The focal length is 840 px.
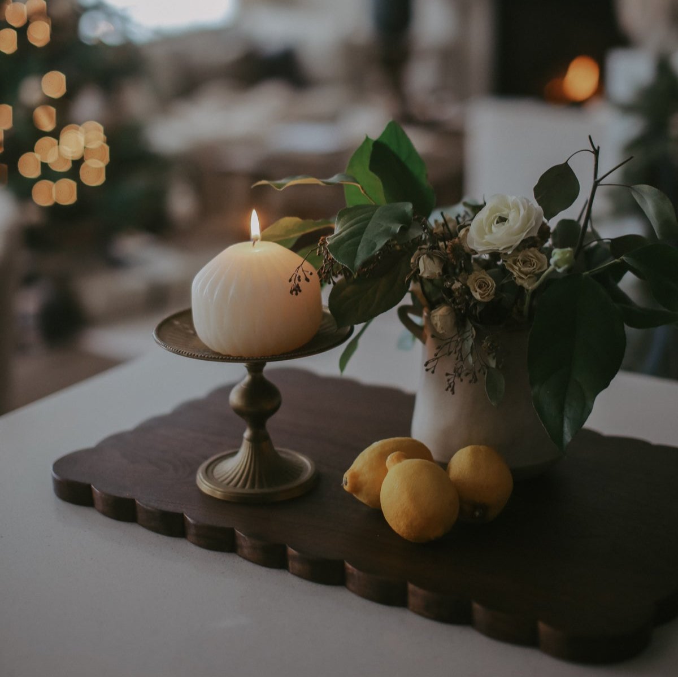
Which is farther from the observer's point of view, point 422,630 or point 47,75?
point 47,75

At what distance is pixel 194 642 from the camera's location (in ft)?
2.06

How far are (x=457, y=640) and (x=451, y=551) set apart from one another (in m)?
0.08

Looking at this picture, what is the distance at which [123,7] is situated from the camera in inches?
117

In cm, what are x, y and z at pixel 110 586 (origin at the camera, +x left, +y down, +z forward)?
(19, 21, 69)

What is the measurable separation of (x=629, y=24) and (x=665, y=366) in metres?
3.36

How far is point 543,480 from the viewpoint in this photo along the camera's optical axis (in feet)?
2.65

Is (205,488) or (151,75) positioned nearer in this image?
(205,488)

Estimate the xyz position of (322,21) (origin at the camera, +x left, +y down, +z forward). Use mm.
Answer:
(115, -2261, 5996)

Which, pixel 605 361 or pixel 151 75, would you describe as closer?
pixel 605 361

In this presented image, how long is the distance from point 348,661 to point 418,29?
5821mm

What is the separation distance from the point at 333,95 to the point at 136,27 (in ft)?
8.54

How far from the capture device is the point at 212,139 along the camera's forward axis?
4570mm

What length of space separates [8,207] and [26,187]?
1.20m

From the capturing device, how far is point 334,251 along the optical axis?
658mm

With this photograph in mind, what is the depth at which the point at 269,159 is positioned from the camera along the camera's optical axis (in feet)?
13.4

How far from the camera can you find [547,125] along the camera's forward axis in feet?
7.13

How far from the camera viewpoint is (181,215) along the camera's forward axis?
14.3ft

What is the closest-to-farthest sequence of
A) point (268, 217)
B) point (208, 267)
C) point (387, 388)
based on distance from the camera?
point (208, 267) → point (387, 388) → point (268, 217)

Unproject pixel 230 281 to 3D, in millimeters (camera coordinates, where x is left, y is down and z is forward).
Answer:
(93, -49, 719)

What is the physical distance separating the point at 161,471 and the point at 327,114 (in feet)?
14.8

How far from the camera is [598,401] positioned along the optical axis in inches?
43.1

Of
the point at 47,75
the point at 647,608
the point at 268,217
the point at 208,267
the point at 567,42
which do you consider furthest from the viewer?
the point at 567,42
